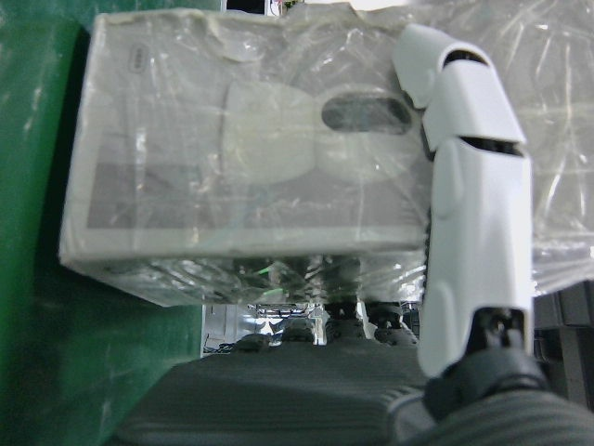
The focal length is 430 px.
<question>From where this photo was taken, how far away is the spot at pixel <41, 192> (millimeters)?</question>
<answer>92 mm</answer>
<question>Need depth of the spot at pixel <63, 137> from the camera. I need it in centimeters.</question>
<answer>10.0 cm</answer>
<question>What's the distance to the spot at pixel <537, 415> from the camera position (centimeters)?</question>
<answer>5.9 cm</answer>
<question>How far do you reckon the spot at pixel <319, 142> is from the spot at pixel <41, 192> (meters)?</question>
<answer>0.060 m</answer>
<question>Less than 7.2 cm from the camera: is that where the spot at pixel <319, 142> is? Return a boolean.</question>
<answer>false</answer>
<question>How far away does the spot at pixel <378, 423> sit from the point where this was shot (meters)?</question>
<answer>0.072 m</answer>
